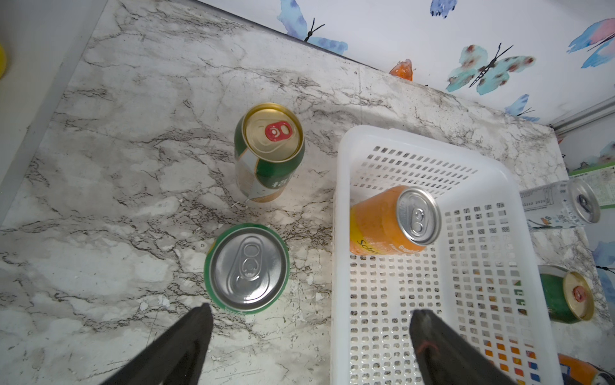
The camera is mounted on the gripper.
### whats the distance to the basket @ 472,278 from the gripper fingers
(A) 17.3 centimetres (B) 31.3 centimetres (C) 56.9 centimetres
(B) 31.3 centimetres

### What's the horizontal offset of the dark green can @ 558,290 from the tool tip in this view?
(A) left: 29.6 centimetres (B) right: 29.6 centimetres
(B) right: 29.6 centimetres

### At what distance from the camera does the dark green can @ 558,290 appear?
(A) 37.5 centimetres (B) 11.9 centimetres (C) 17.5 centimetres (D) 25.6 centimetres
(D) 25.6 centimetres

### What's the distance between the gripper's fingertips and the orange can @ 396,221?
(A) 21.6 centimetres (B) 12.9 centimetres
(B) 12.9 centimetres

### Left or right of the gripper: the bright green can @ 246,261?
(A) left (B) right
(A) left

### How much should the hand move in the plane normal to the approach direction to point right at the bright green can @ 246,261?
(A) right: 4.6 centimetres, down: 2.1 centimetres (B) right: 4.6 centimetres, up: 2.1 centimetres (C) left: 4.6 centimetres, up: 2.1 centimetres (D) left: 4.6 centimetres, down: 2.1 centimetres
(D) left: 4.6 centimetres, down: 2.1 centimetres

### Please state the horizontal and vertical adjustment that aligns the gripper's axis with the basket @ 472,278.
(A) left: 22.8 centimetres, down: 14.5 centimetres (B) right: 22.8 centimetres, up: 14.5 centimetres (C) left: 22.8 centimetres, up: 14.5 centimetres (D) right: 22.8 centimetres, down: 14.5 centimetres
(D) right: 22.8 centimetres, down: 14.5 centimetres

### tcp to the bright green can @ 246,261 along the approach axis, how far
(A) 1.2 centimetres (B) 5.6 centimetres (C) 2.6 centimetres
(B) 5.6 centimetres

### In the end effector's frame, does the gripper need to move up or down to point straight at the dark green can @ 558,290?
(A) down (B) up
(A) down

